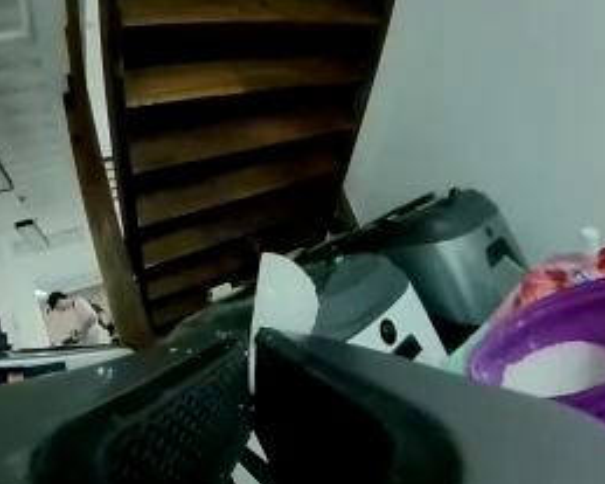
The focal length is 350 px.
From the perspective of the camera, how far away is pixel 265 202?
197.0cm

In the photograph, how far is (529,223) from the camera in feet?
4.458

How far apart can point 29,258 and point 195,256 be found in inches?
136.03

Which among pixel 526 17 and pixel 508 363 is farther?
pixel 526 17

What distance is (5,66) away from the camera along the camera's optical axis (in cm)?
134.2

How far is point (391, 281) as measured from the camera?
0.814 m

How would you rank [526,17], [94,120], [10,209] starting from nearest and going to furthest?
[526,17] → [94,120] → [10,209]

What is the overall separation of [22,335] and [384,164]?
14.964 ft

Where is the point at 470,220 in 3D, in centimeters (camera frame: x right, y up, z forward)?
(57.0, 5.5, 116.6)

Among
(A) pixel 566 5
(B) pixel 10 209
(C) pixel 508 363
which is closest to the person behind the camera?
(C) pixel 508 363

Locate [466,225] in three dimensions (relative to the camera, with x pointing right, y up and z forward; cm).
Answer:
(54.5, 4.0, 115.2)

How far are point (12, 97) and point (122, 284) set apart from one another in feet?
4.575

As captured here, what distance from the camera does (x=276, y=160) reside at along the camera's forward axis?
1799mm

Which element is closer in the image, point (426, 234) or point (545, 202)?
point (426, 234)

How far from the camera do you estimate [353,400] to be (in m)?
0.077

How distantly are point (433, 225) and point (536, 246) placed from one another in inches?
22.99

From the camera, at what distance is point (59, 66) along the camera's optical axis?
1.326 m

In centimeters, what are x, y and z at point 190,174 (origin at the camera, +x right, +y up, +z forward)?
(-50.5, 29.6, 151.0)

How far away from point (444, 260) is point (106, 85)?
1249 mm

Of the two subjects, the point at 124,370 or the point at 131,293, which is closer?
the point at 124,370

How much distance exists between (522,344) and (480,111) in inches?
51.68

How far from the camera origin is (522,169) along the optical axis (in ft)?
4.280

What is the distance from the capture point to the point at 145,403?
0.072m
